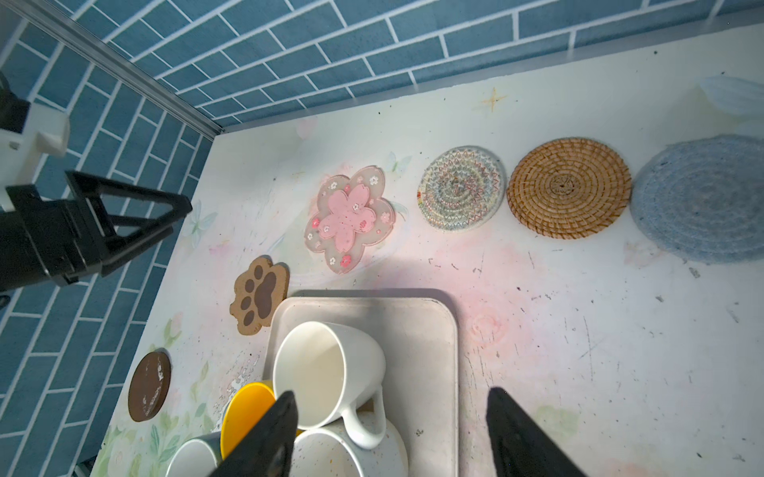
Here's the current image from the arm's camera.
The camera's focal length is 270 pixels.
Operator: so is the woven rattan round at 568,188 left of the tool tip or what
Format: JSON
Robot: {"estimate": false}
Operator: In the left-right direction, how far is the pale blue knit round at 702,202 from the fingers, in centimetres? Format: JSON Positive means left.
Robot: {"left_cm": -27}
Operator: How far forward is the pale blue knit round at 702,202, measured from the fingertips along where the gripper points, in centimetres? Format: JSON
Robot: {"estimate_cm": 16}
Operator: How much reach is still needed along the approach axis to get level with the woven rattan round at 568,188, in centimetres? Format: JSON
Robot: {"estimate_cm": 21}
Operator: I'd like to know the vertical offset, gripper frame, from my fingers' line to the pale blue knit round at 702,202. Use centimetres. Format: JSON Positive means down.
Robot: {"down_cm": -2}
